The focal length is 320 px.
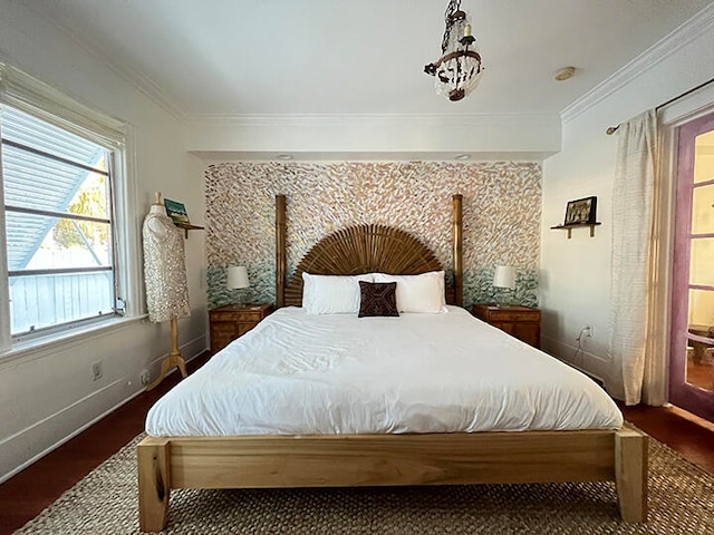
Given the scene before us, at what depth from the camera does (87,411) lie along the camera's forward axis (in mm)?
2174

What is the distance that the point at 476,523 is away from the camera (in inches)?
55.2

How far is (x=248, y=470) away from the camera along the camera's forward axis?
1.37 m

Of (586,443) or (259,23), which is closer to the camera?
(586,443)

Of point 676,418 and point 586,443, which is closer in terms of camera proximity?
point 586,443

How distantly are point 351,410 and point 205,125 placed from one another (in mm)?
3313

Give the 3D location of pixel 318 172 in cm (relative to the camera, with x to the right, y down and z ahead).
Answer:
(-44, -109, 368)

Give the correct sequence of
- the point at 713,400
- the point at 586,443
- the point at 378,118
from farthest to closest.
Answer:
1. the point at 378,118
2. the point at 713,400
3. the point at 586,443

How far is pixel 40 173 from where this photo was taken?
1.98 m

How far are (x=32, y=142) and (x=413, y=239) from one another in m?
3.13

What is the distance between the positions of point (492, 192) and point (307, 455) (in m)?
3.39

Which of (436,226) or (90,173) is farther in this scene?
(436,226)

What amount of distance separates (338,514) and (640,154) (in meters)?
3.09

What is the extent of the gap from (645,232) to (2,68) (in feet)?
13.5

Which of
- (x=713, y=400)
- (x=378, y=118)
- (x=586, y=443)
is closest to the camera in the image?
(x=586, y=443)

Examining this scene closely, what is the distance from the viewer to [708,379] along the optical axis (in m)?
2.20

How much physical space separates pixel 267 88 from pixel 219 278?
2126 millimetres

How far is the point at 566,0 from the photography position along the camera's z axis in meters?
1.81

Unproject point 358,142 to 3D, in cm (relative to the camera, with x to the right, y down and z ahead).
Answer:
(2, -131, 335)

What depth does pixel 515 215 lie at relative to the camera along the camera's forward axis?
147 inches

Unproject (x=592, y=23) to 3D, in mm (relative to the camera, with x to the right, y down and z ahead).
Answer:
(1479, -1528, 2010)

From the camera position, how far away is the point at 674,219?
2381 millimetres

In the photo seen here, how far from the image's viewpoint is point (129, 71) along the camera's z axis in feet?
8.29
